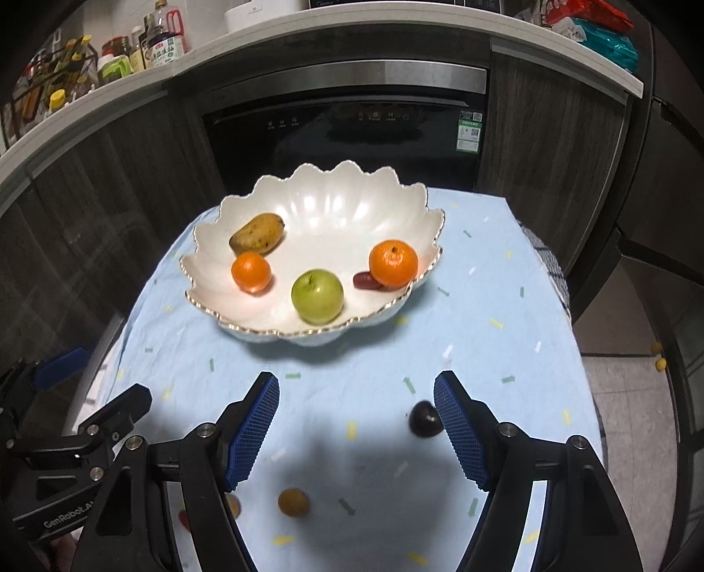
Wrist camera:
Judging by depth only, is the point at <576, 371> nearer to the viewer than the small brown round fruit at <293, 502>? Answer: No
Hey, which is nearer the camera, the dark plum at <423, 418> or the white scalloped bowl at <317, 206>? Answer: The dark plum
Compute the depth of the point at <388, 137> in camera coordinates. I need it in inches. Answer: 17.6 inches
How far into the scene is the point at <445, 178>, counting from the camera? I need it in inches. Answer: 19.3 inches
